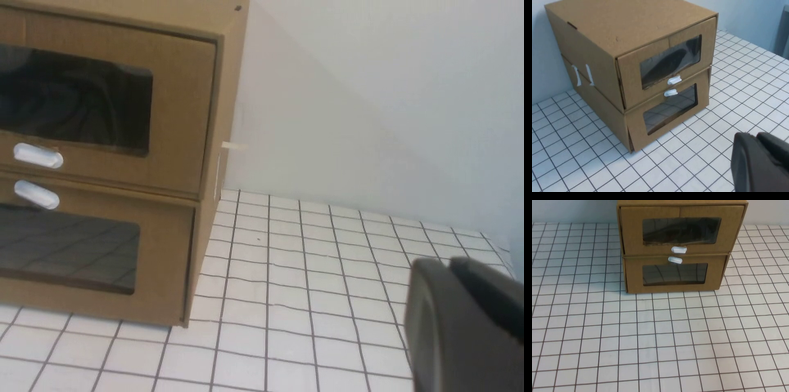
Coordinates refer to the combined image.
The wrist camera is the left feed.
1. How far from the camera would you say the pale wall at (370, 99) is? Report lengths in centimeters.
approx. 72.2cm
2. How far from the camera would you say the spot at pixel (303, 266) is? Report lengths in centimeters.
approx. 65.2cm
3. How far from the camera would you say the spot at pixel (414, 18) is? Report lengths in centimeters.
approx. 66.6cm
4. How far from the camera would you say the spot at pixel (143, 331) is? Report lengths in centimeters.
approx. 49.2cm
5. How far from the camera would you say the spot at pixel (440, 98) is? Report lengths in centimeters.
approx. 71.6cm
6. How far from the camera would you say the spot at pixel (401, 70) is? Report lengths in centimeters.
approx. 69.9cm
